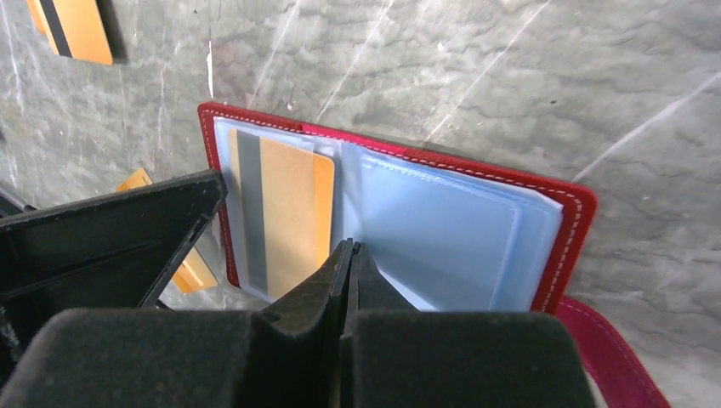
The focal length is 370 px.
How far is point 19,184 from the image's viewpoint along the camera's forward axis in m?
0.343

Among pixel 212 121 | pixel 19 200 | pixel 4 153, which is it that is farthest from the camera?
pixel 19 200

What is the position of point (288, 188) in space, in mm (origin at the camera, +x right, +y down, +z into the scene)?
(-33, -6, 156)

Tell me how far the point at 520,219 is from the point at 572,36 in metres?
0.052

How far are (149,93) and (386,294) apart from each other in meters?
0.168

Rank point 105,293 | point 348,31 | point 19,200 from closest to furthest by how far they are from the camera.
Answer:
point 348,31, point 105,293, point 19,200

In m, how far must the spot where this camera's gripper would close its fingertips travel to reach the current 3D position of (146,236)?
0.084

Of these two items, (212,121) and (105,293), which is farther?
(212,121)

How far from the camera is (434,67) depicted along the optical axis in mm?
111

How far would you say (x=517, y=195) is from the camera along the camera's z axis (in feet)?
0.367

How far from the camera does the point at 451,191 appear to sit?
12.2cm

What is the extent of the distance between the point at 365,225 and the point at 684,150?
9.9 centimetres

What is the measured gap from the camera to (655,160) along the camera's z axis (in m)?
0.093

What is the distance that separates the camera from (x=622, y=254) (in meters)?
0.107

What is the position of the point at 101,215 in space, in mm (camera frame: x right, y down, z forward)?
(-101, 5, 139)

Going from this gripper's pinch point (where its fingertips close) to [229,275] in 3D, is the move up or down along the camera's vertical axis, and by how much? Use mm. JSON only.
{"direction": "down", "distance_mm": 23}

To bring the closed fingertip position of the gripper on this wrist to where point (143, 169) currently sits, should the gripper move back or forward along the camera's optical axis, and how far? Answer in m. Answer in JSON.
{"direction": "forward", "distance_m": 0.071}

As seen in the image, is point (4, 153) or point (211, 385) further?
point (4, 153)

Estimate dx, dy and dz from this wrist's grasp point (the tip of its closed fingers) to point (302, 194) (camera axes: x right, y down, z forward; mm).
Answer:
(-21, -22, 4)

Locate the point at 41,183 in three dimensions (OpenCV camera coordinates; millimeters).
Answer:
(-281, -16, 314)

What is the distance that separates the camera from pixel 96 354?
31 mm

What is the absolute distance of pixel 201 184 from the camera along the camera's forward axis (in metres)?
0.158

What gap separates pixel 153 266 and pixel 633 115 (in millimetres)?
174

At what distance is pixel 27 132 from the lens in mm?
281

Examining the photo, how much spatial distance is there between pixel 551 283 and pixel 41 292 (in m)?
0.177

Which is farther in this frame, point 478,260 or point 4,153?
point 4,153

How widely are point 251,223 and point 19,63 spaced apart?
207 mm
